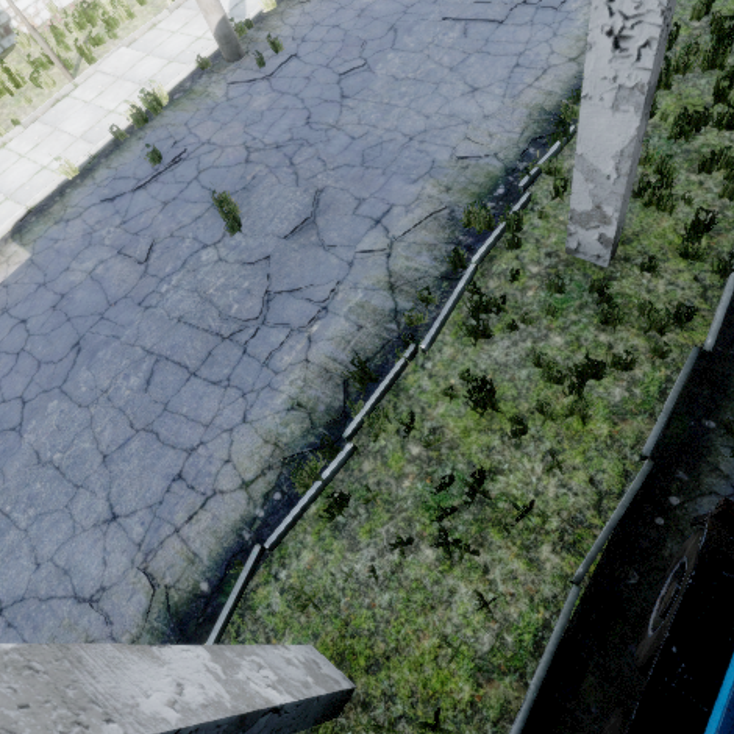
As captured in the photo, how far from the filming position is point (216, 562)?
5.97 meters

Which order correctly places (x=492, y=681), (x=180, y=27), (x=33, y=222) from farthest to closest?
(x=180, y=27)
(x=33, y=222)
(x=492, y=681)

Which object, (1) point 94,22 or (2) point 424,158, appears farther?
(1) point 94,22

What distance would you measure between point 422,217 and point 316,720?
636 cm

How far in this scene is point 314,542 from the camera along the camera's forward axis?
576 centimetres

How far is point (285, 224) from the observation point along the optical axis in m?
8.36

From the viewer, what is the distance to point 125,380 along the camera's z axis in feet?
25.3

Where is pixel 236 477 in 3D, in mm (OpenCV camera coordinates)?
(-1611, 1369, 6428)

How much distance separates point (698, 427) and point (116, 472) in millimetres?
7170

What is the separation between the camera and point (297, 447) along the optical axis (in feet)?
20.7

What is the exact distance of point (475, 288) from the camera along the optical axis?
673cm

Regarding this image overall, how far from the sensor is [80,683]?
2.30 meters

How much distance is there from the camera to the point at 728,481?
488 cm

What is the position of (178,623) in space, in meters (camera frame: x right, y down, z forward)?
(-2.05, 2.83, 5.75)

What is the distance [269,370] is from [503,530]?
3.74 meters

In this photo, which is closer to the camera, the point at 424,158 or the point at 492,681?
the point at 492,681

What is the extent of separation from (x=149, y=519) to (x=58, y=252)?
19.7ft

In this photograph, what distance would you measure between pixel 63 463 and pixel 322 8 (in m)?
11.4

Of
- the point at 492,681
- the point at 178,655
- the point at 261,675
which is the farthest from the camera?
the point at 492,681

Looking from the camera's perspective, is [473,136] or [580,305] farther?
[473,136]

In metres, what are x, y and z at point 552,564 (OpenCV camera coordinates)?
(1.88, 1.99, 4.99)

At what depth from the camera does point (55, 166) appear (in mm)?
11271

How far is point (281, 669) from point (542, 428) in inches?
140
